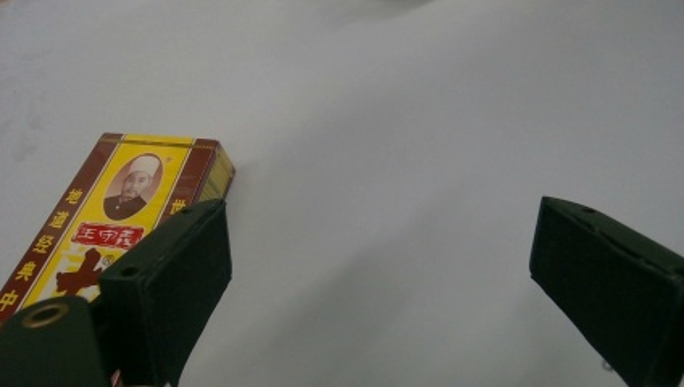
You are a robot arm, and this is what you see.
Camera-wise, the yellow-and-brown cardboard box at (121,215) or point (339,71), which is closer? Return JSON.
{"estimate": "yellow-and-brown cardboard box at (121,215)"}
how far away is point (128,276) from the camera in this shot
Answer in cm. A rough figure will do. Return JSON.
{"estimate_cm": 6}
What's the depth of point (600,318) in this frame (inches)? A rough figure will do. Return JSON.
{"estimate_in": 3}
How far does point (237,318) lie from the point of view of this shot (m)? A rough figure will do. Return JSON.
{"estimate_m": 0.14}
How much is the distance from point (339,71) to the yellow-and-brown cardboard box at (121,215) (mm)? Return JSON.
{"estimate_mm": 137}
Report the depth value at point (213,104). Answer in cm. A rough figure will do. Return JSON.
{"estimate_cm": 20}
